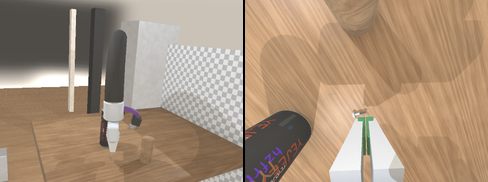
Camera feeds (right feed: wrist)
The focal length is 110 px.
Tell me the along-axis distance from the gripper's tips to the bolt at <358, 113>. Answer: 2.5 centimeters
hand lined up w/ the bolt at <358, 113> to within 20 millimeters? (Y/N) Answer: Y
